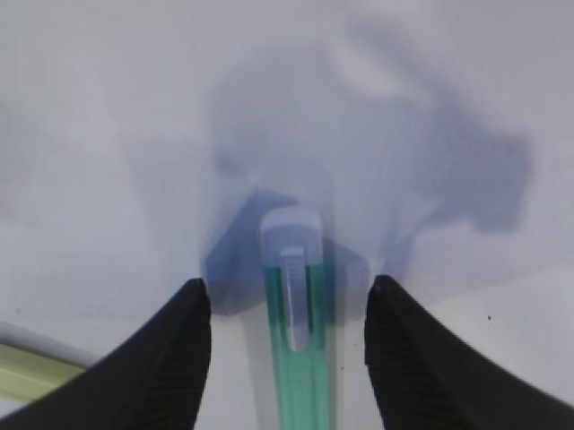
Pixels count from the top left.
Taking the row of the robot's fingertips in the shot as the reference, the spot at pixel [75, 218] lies above it.
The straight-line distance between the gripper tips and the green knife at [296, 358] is 1.8cm.
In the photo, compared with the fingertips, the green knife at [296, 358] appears lower.
